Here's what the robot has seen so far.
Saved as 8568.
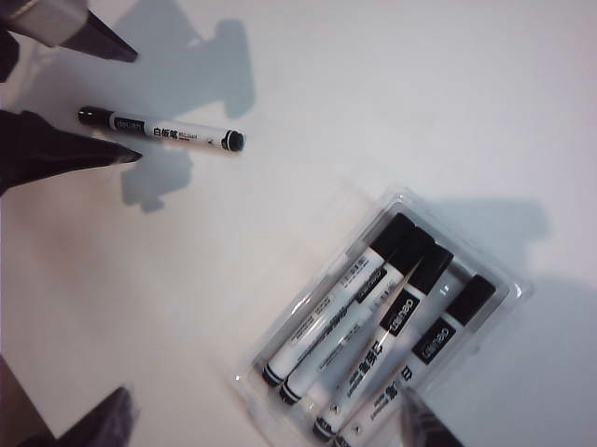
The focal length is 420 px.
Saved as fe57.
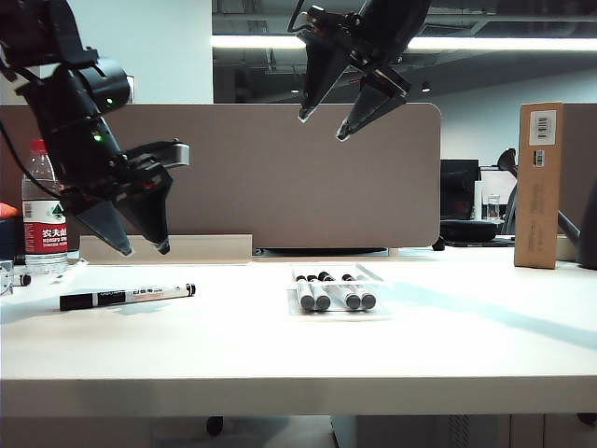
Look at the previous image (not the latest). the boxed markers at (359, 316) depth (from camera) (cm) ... 27.6
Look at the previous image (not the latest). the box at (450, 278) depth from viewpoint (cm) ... 27.5
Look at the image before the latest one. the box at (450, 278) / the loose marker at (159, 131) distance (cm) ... 24.2
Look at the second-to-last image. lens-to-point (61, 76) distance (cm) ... 38.1
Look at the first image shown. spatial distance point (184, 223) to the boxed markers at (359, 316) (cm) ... 15.4
